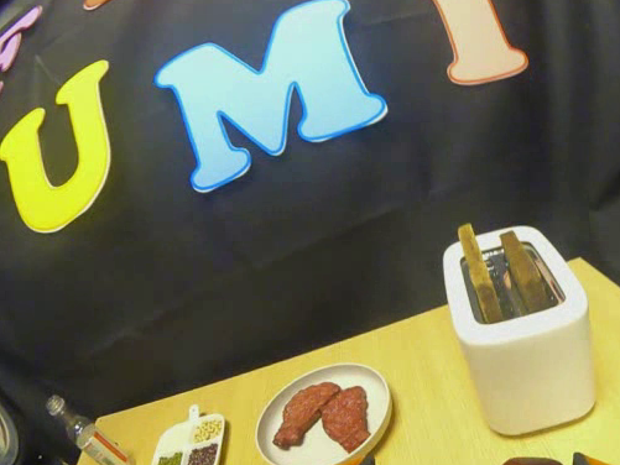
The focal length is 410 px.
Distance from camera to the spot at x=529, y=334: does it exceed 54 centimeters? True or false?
False
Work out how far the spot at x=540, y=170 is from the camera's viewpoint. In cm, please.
67.5 centimeters
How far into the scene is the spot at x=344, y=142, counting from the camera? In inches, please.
27.1 inches
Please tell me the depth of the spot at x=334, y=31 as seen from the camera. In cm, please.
63.9 centimeters
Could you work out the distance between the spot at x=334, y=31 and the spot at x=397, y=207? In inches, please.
15.6 inches
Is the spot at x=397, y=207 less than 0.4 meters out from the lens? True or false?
False
